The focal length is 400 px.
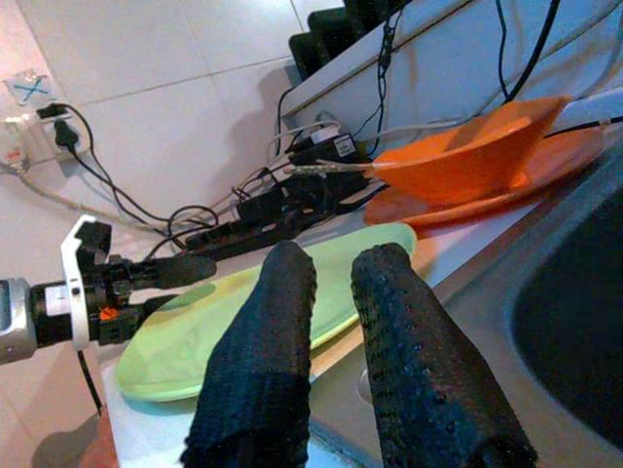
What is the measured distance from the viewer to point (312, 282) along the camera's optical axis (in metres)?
0.095

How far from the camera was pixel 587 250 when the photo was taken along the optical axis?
0.245 m

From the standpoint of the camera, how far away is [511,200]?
314 mm

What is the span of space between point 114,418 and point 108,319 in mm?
109

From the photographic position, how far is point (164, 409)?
22.7cm

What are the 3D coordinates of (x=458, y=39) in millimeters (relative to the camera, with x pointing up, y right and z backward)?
(258, 202, -525)

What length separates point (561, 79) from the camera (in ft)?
1.507

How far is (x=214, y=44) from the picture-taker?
875 mm

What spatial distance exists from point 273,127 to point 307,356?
0.923 m

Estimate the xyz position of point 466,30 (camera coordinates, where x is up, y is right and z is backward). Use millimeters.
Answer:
(262, 206, -509)

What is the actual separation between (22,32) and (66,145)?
0.683ft

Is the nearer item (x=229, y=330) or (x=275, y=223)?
(x=229, y=330)

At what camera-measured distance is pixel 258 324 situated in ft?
0.224

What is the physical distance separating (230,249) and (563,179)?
1.522 ft

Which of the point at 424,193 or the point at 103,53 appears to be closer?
the point at 424,193

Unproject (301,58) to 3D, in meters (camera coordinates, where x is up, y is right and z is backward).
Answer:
(0.387, -0.021, -0.877)

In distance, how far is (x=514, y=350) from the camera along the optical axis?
159mm

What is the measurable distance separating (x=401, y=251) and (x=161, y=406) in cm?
19.9

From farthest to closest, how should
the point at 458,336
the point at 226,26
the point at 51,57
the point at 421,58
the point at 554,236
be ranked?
the point at 226,26, the point at 51,57, the point at 421,58, the point at 554,236, the point at 458,336

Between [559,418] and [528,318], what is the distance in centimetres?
8.3

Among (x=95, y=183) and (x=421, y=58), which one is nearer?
(x=421, y=58)

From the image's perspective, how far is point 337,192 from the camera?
671 mm

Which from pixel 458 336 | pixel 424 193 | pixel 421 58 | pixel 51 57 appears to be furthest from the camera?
pixel 51 57
